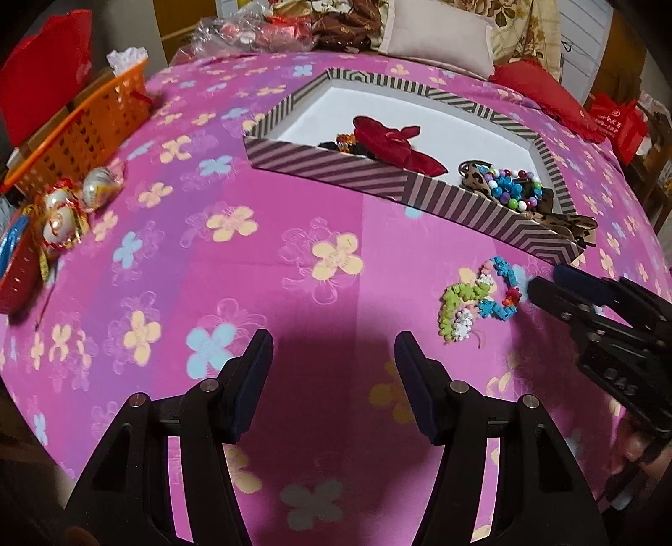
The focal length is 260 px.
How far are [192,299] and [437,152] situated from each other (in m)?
0.275

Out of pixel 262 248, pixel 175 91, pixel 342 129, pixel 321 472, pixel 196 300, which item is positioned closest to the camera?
pixel 321 472

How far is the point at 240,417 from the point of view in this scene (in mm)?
70

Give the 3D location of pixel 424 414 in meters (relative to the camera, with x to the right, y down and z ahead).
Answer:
(0.031, 0.047, 0.074)

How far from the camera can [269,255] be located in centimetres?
18.2

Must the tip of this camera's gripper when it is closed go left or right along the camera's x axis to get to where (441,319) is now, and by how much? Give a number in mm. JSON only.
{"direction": "right", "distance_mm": 71}

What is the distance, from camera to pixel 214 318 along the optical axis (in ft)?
0.519

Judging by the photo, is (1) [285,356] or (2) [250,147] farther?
(2) [250,147]

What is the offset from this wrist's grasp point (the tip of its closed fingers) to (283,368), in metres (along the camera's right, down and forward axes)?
(-0.029, 0.020, 0.014)

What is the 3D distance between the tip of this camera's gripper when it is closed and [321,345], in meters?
0.024

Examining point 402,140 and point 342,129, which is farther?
point 342,129

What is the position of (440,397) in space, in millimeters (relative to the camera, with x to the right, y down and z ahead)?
(36, 40, 73)

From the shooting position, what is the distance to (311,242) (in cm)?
18.7

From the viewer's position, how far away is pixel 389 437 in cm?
12.5

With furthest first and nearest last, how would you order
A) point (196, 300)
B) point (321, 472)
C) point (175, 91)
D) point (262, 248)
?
1. point (175, 91)
2. point (262, 248)
3. point (196, 300)
4. point (321, 472)

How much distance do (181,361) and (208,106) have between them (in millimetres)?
386

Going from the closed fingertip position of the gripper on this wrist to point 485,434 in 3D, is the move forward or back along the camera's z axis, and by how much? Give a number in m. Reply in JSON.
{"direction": "back", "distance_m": 0.078}

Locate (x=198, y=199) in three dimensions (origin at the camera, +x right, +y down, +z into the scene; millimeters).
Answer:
(-125, -70, 211)

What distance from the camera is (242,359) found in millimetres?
92

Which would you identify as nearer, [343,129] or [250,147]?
[250,147]

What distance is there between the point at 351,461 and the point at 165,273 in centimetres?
18.6

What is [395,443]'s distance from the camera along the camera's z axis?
123 millimetres

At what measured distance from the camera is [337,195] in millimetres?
211

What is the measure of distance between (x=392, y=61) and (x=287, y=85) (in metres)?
0.302

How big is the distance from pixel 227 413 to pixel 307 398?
0.252ft

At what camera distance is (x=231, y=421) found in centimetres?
6.5
